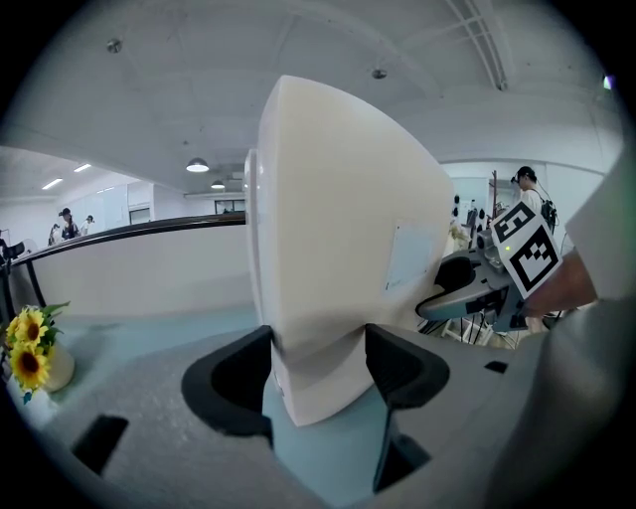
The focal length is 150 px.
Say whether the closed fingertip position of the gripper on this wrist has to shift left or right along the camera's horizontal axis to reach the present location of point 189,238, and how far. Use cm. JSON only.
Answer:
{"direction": "left", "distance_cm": 33.9}

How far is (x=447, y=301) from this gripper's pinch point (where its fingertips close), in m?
0.14

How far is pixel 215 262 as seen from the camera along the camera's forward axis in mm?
362

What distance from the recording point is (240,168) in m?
5.14

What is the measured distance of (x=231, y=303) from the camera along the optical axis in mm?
401

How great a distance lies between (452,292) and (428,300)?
0.03 meters

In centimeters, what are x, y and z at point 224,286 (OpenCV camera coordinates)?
(-26.8, 10.5, 38.4)

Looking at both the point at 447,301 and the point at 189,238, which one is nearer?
the point at 447,301

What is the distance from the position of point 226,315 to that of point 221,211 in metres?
6.63

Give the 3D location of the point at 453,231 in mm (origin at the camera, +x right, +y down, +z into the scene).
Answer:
(872, -124, 751)

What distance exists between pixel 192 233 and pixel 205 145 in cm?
503.3

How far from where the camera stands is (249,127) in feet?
10.25

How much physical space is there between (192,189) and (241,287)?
7.12m

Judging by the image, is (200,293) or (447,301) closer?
(447,301)

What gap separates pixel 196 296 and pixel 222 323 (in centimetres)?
11.7

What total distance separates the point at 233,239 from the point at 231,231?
0.073 ft

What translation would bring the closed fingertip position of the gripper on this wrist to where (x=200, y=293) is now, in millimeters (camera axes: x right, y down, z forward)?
(-341, 70, 244)

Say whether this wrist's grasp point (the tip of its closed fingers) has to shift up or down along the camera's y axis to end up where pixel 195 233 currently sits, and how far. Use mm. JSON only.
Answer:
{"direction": "up", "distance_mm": 99}

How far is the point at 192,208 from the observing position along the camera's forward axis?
16.633 ft

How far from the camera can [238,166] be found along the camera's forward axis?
5073 millimetres

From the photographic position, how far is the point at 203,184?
4.98 m

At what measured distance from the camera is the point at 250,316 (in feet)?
1.22

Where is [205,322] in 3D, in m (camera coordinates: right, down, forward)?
(-0.296, 0.192, 0.319)

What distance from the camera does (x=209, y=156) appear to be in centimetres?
372.6
